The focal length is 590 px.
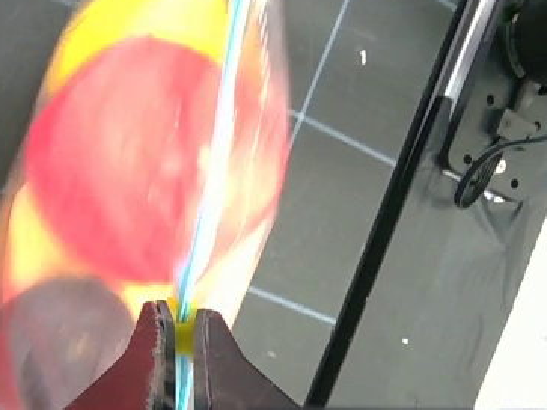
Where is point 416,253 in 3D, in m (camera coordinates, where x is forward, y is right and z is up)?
(0.386, 0.089, -0.031)

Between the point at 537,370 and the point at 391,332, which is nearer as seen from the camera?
the point at 391,332

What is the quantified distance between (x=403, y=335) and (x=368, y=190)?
0.314 feet

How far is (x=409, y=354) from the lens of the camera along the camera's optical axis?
1.270ft

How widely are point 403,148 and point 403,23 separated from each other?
75mm

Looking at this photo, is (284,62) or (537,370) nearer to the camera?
(284,62)

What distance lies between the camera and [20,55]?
0.954 ft

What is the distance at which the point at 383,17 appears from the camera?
372 mm

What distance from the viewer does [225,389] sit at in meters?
0.09

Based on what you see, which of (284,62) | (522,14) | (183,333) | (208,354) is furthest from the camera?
(522,14)

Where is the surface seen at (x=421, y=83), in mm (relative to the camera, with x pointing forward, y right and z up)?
(384, 90, 74)

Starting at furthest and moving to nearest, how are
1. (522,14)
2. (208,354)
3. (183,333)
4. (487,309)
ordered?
(487,309) → (522,14) → (183,333) → (208,354)

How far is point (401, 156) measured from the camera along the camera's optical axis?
382 millimetres

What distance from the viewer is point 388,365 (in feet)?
1.25

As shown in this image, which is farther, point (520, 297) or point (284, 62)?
point (520, 297)

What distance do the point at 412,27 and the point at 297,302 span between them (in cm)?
18.1

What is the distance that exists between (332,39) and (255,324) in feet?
0.57

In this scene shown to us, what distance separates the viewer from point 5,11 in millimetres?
287

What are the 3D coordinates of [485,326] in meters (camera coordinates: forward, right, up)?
(0.408, 0.140, -0.081)

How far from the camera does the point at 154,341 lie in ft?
0.36

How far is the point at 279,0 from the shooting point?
34.4 cm

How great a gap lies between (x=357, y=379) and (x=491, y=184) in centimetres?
15.0

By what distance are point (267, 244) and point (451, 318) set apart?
0.14 meters
